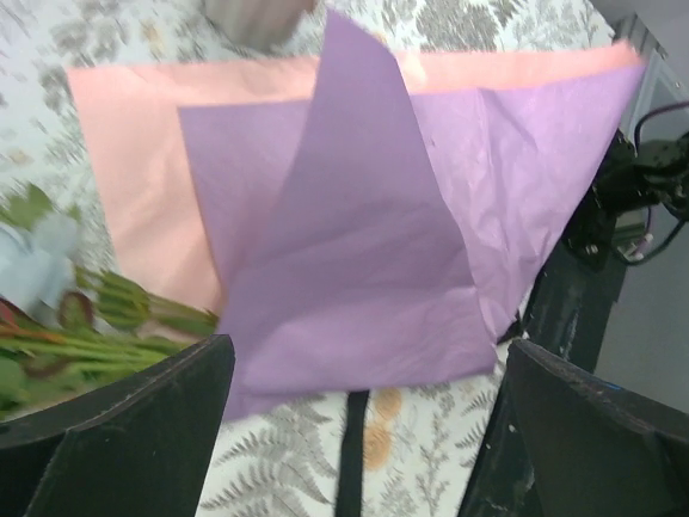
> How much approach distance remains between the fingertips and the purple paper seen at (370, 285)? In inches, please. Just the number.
4.8
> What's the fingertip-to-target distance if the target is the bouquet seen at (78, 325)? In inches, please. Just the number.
7.6
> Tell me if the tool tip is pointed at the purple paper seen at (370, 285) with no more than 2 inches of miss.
nope
